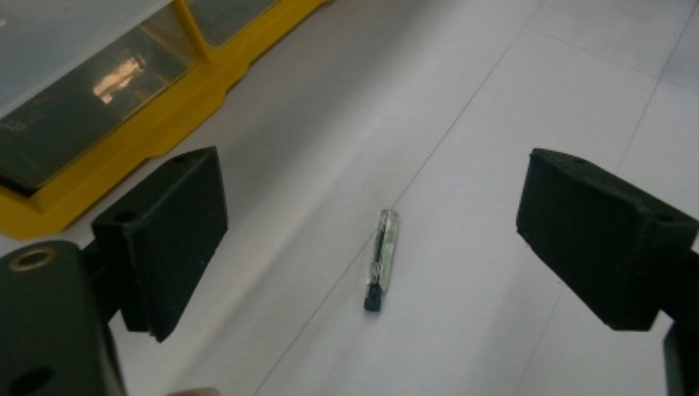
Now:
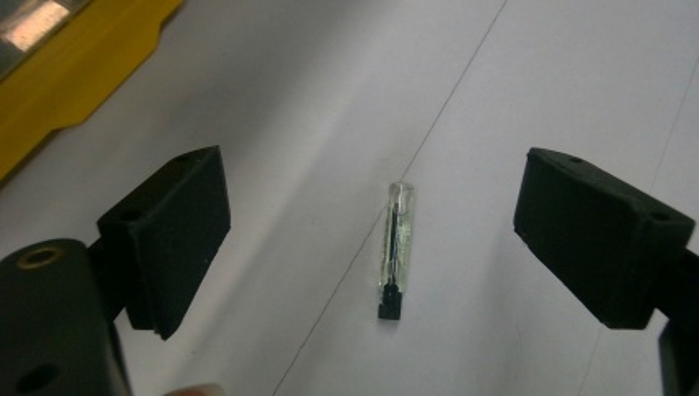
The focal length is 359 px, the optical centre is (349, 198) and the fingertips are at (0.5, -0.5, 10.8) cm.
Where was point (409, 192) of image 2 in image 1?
[395, 217]
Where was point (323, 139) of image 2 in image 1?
[335, 176]
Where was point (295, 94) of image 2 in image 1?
[317, 143]
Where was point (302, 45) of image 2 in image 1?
[326, 107]
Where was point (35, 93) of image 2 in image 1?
[141, 132]
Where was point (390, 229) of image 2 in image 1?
[378, 243]
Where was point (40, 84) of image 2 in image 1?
[145, 127]
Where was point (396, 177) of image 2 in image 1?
[388, 206]
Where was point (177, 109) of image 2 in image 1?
[230, 149]
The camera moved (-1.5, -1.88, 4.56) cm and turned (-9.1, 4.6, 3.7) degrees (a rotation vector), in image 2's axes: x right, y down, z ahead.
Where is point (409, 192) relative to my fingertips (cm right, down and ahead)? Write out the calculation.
Match in image 1: (395, 217)
Lens distortion: small
With the camera's turn undone = (395, 217) rotated by (9.1, -4.6, -3.7) degrees = (365, 158)
Parallax in x = 365 − 409 = -44 px
Pixels from centre = 365 − 349 = 16 px
Depth = (focal length × move right − pixels from centre × move ahead) / parallax = (359 × (-1.5) − 16 × 4.56) / (-44) = (-538.5 − 72.96) / (-44) = -611.46 / (-44) = 13.9 cm
Right of the camera = (x − centre x) × depth / focal length = (409 − 349) × 13.9 / 359 = 2.3 cm
Down from the camera = (y − centre y) × depth / focal length = (192 − 198) × 13.9 / 359 = -0.2 cm
From the fingertips = (right, down, depth) − fingertips = (2.3, -0.2, 13.9) − (0.5, -0.5, 10.8) = (1.8, 0.3, 3.1) cm
Between the fingers? no
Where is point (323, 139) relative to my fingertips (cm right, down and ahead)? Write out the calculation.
Match in image 1: (335, 176)
Lens distortion: small
With the camera's turn undone = (335, 176) rotated by (9.1, -4.6, -3.7) degrees = (302, 119)
Parallax in x = 302 − 323 = -21 px
Pixels from centre = 302 − 349 = -47 px
Depth = (focal length × move right − pixels from centre × move ahead) / parallax = (359 × (-1.5) − (-47) × 4.56) / (-21) = (-538.5 − (-214.32)) / (-21) = -324.18 / (-21) = 15.4 cm
Right of the camera = (x − centre x) × depth / focal length = (323 − 349) × 15.4 / 359 = -1.1 cm
Down from the camera = (y − centre y) × depth / focal length = (139 − 198) × 15.4 / 359 = -2.5 cm
From the fingertips = (right, down, depth) − fingertips = (-1.1, -2.5, 15.4) − (0.5, -0.5, 10.8) = (-1.6, -2.0, 4.6) cm
Between the fingers? no
